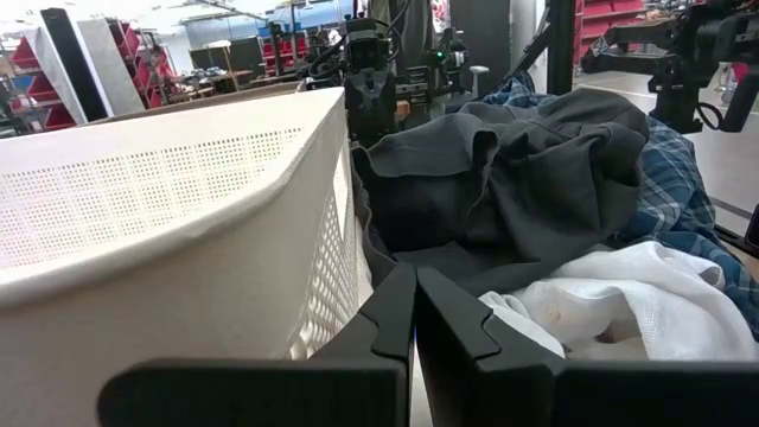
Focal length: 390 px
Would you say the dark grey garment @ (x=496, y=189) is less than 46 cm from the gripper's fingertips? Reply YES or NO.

YES.

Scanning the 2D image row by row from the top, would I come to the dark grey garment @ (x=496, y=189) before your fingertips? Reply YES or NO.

YES.

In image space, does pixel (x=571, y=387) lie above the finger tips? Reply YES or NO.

NO.

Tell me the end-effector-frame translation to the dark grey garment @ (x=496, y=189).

Right by 9.0 cm, down by 3.7 cm, forward by 23.0 cm.

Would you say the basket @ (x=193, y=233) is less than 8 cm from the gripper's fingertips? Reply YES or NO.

YES.

